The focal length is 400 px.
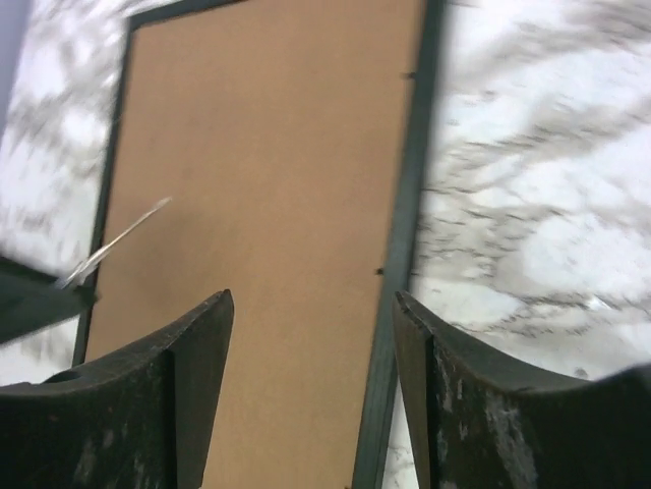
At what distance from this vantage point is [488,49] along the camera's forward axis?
0.243 meters

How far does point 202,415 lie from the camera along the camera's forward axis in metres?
0.113

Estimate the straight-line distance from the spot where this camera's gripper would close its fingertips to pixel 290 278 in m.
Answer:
0.143

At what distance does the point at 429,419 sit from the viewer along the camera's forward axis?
0.096 meters

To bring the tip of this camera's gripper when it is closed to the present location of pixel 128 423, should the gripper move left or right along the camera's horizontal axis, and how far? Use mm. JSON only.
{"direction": "left", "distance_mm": 31}

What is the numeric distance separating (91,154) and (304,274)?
327 millimetres

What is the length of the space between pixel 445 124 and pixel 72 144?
0.439 m

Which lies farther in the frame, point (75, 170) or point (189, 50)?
point (75, 170)

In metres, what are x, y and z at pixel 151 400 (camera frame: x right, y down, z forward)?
(-0.036, 0.031, 0.081)

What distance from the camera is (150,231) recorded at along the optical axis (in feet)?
1.219

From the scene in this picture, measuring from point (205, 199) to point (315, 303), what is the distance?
0.139m

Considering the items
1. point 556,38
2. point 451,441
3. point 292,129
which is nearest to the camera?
point 451,441

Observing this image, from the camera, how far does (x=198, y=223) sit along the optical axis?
1.118 ft

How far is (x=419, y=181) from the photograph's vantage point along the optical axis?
250mm

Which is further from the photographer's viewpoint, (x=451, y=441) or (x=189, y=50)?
(x=189, y=50)

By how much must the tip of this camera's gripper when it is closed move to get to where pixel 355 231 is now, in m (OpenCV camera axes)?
(0.024, -0.030, 0.119)

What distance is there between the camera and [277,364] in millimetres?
290

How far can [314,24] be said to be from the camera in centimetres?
30.1

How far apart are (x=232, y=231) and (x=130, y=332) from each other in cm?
15.2

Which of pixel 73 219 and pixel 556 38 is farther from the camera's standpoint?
pixel 73 219

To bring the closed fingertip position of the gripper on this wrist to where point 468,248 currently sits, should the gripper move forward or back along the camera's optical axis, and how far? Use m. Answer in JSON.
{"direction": "forward", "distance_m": 0.091}

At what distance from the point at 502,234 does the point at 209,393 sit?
185 millimetres

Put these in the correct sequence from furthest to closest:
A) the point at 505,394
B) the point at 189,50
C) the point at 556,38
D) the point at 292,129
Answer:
the point at 189,50 > the point at 292,129 > the point at 556,38 > the point at 505,394

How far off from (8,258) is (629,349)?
373 mm

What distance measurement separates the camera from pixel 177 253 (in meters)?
0.351

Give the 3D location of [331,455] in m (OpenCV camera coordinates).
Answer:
(0.002, 0.138, 0.263)

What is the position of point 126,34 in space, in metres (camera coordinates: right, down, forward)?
(-0.218, -0.230, 0.425)
